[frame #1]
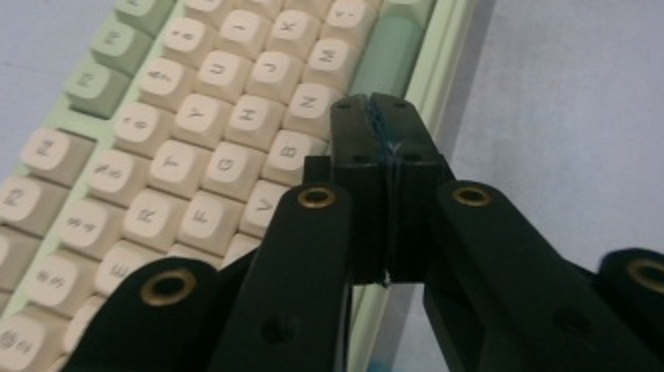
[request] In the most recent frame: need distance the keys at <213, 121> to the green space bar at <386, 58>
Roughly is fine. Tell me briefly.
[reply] Around 0.06 meters, point to point.
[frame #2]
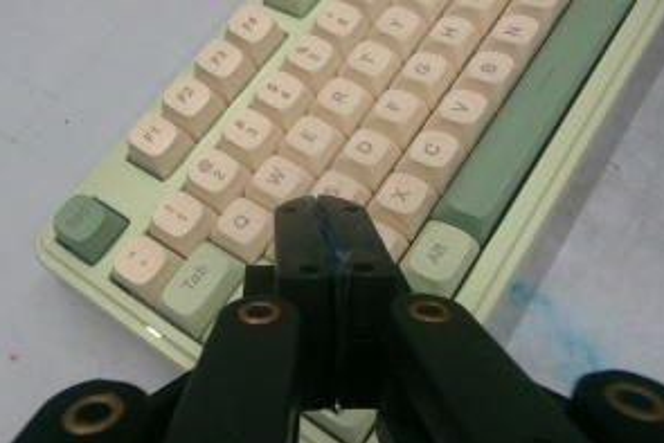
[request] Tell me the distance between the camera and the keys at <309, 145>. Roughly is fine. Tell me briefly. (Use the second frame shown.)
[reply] Depth: 0.16 meters.
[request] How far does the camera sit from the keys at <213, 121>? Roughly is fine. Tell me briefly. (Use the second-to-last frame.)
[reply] I'd estimate 0.15 meters.
